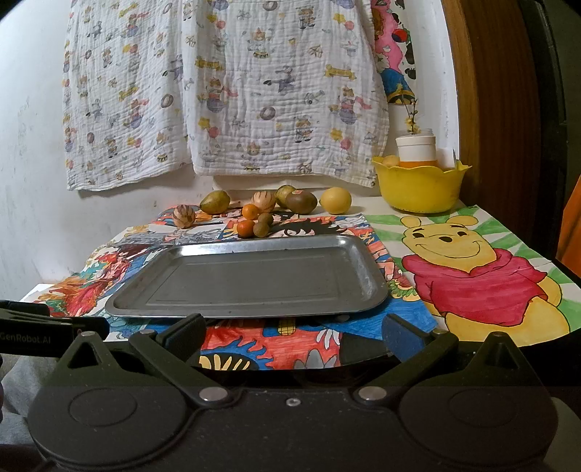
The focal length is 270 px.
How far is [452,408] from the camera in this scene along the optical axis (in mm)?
45

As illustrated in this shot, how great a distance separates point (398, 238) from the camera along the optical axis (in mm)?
394

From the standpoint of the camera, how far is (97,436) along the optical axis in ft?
0.108

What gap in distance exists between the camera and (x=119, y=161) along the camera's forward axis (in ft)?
2.101

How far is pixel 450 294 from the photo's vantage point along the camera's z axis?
0.252 metres

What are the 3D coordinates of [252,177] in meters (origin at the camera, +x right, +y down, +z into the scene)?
(-0.099, -0.176, 0.632)

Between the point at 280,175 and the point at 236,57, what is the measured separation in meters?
0.320

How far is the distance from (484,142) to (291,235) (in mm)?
450

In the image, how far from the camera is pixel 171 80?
0.532 meters

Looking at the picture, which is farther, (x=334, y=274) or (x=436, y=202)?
(x=436, y=202)

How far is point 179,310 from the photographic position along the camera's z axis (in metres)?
0.243

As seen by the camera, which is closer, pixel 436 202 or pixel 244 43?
pixel 436 202

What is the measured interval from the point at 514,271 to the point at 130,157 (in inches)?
34.71

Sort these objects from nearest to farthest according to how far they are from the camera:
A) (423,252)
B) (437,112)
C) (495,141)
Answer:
(423,252) → (495,141) → (437,112)

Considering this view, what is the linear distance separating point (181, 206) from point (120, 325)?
0.342 m

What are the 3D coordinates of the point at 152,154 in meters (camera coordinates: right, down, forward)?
(-0.373, -0.251, 0.614)

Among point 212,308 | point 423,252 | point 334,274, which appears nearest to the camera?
point 212,308

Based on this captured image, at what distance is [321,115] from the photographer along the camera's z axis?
55.7cm

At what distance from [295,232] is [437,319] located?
11.35 inches

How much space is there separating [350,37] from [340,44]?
31 millimetres

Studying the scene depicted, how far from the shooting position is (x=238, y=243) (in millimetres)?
408

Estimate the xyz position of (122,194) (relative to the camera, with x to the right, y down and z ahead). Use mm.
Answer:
(-520, -169, 694)

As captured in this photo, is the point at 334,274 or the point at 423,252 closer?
the point at 334,274
